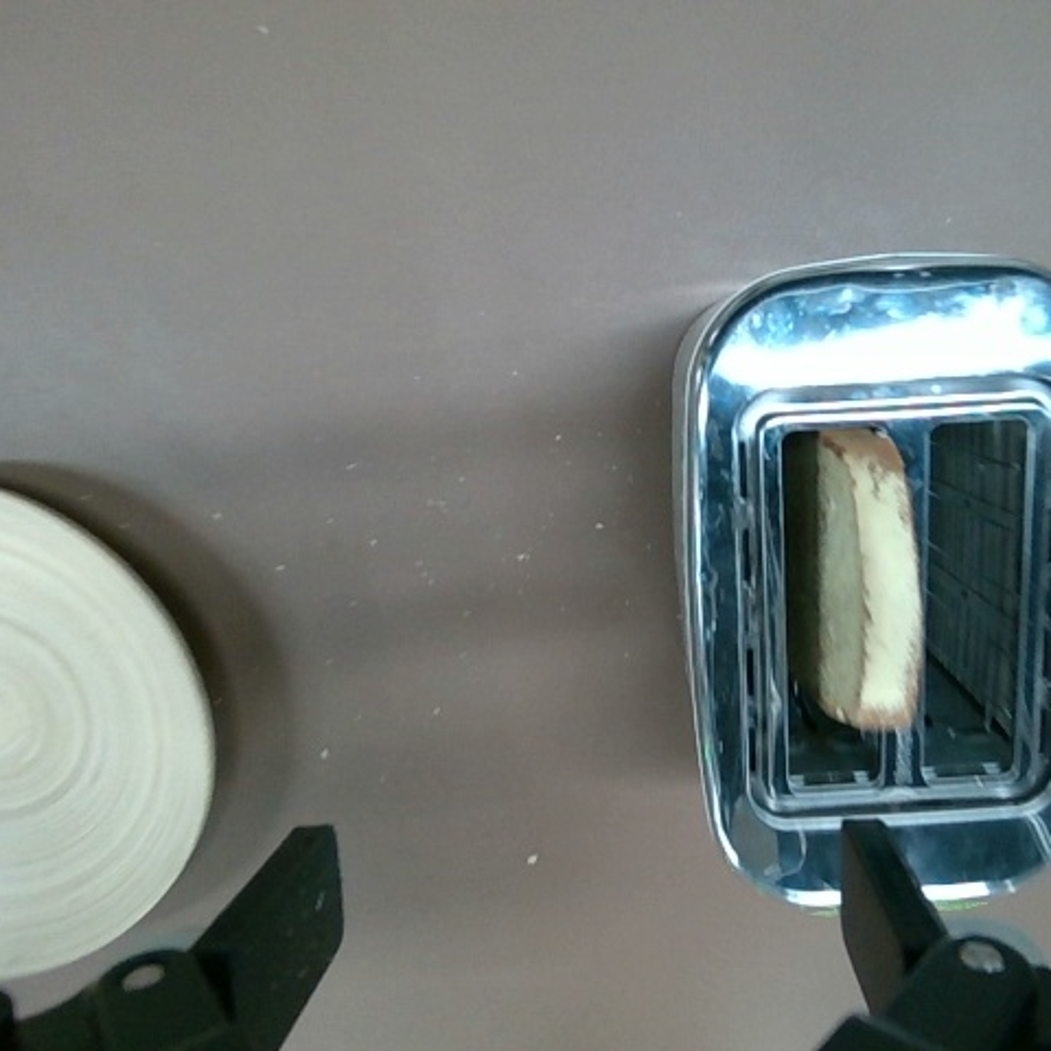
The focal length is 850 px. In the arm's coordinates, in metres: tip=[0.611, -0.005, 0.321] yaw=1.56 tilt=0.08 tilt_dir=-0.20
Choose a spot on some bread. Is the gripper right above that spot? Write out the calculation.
Bread: at (848, 509)
Where the gripper would land: (631, 521)
Gap right in the picture ≈ 0.078 m
Gap up in the picture ≈ 0.041 m
Picture right, in the arm's axes = (cos(yaw), sin(yaw)) = (cos(1.56), sin(1.56)) = (0.011, 1.000)
Picture up, in the arm's axes = (-sin(yaw), cos(yaw)) = (-1.000, 0.011)
Move = gap right × picture right + gap up × picture up = 0.078 × (0.011, 1.000) + 0.041 × (-1.000, 0.011) = (-0.040, 0.078) m
Goal = tip + move = (0.611, -0.005) + (-0.040, 0.078) = (0.571, 0.073) m
Length of the move = √((-0.040)² + 0.078²) = 0.088 m
Lined up (within 0.02 m)? 0.088 ≥ 0.02, so no
